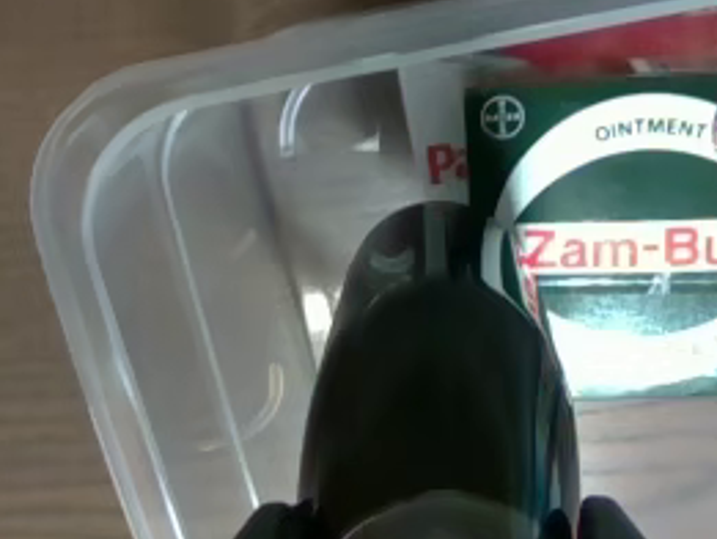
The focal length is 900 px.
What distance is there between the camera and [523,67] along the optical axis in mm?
169

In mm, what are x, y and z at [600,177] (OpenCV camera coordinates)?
(46, -18, 167)

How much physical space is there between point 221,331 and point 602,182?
4.37 inches

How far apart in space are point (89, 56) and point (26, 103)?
0.76 inches

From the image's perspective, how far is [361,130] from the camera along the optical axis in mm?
212

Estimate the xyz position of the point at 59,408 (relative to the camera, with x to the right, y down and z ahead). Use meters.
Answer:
(-0.080, 0.037, 0.245)

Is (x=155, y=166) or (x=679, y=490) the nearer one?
(x=155, y=166)

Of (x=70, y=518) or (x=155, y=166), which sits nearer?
(x=155, y=166)

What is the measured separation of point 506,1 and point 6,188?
0.127 m

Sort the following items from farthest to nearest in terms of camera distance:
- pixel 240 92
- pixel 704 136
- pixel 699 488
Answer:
pixel 699 488
pixel 240 92
pixel 704 136

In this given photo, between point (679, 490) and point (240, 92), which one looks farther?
point (679, 490)

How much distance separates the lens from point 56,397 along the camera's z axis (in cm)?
24.4

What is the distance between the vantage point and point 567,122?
0.163 m

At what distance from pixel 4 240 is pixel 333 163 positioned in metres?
0.085

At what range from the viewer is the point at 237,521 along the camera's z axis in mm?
259

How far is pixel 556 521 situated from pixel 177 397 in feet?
0.558

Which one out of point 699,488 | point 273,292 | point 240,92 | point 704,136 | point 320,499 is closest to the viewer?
point 320,499

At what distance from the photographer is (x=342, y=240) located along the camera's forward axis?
0.224 metres

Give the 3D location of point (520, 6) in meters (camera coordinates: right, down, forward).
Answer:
(0.036, -0.059, 0.195)

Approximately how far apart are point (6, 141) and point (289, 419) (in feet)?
0.330

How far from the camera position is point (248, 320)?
233 millimetres

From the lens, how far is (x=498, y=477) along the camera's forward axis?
0.282ft

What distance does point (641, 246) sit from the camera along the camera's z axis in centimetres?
17.1
